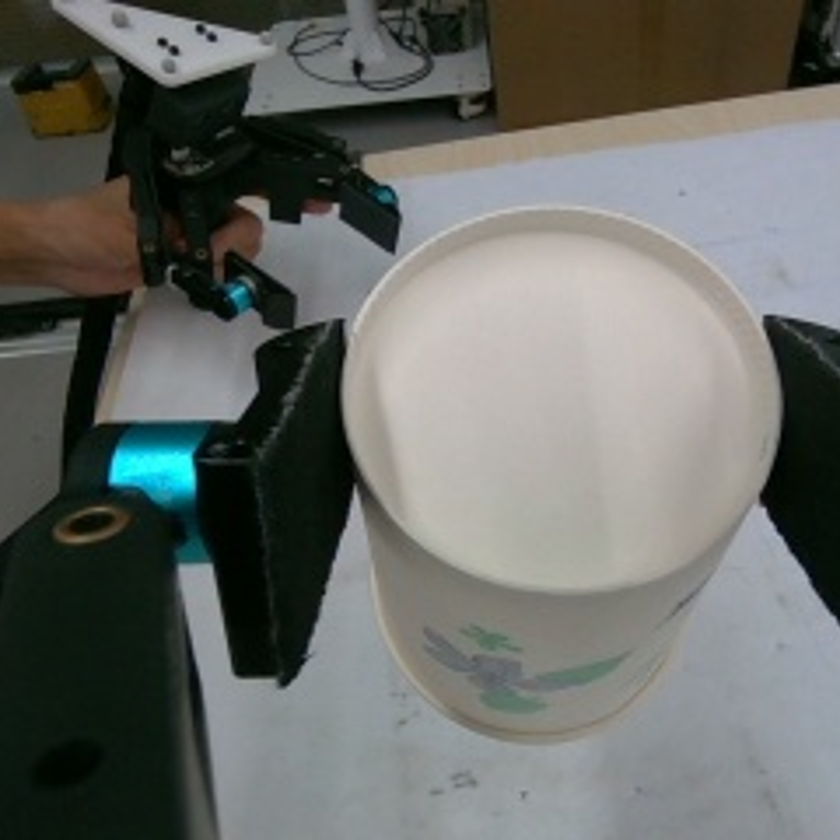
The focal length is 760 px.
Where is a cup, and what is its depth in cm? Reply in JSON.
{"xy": [561, 393], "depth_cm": 9.7}
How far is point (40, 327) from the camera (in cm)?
154.2
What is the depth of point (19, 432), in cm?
134.7
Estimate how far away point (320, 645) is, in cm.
29.6
